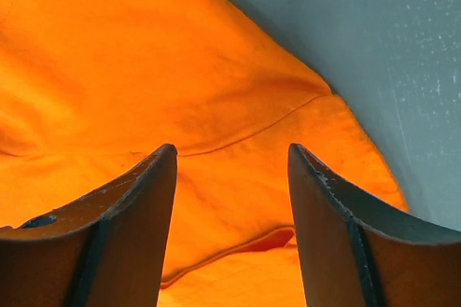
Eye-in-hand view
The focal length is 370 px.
**Question:** In order to align with the orange cloth @ (x=96, y=52), should the arm translate left or right?
**Answer:** left

**Question:** What's the remaining forward stroke to the orange cloth @ (x=96, y=52)? Roughly is fine.
**Answer:** ~64 millimetres

